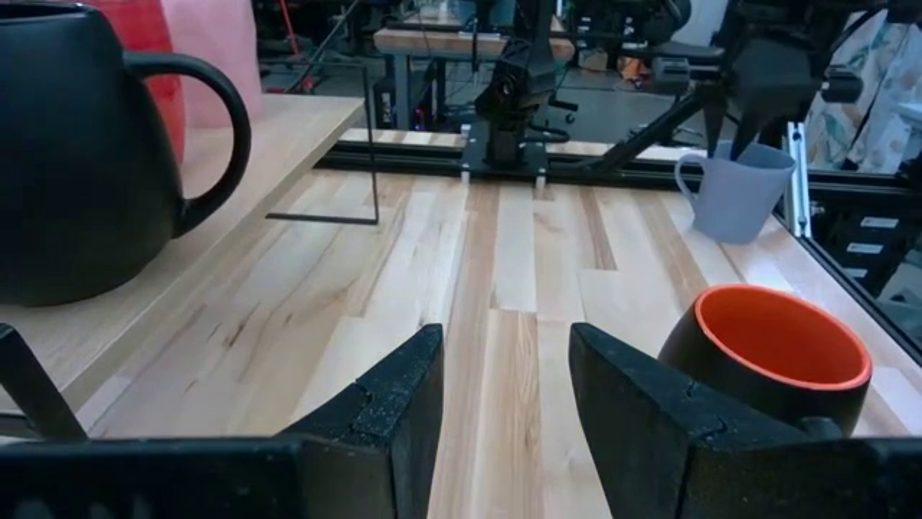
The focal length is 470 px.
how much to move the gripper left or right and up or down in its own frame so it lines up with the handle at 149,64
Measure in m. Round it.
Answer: left by 0.14 m, up by 0.07 m
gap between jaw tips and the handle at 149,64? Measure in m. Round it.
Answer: about 0.18 m
